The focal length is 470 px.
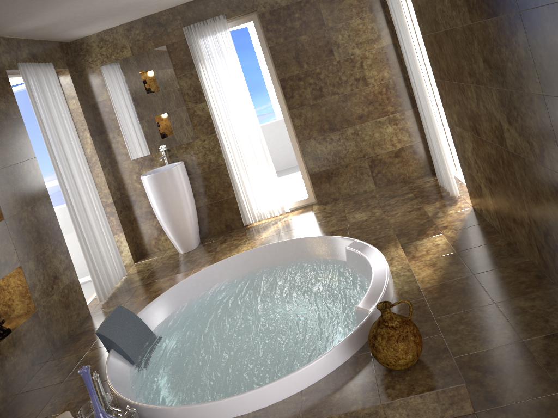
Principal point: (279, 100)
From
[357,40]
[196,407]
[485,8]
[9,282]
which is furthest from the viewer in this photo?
[357,40]

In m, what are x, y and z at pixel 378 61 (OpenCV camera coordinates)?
(1.04, -0.41, 4.90)

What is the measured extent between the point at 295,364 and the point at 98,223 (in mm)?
2852

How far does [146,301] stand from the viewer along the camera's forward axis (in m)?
3.60

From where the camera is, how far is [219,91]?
504 centimetres

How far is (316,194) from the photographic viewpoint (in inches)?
199

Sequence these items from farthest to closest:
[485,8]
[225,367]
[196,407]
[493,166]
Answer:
1. [493,166]
2. [225,367]
3. [485,8]
4. [196,407]

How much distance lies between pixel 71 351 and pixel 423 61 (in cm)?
387

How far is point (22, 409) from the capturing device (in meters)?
2.87

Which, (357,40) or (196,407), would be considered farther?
(357,40)

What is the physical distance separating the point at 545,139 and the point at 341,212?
279 centimetres

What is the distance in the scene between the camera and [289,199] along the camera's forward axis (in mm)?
5787

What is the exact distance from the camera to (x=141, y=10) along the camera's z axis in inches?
186

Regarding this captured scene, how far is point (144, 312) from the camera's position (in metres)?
3.24

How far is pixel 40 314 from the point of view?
3.49 meters

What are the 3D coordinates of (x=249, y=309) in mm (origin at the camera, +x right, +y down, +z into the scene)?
(-189, 1358, 3054)

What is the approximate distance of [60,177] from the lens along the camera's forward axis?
13.6ft

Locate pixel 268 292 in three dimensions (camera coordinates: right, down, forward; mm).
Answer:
(-73, 1312, 3227)

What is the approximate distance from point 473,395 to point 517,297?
0.72m

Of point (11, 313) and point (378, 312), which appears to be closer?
point (378, 312)

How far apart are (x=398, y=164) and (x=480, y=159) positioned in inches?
73.3

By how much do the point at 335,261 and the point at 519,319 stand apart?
134cm

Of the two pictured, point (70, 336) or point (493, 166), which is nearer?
point (493, 166)
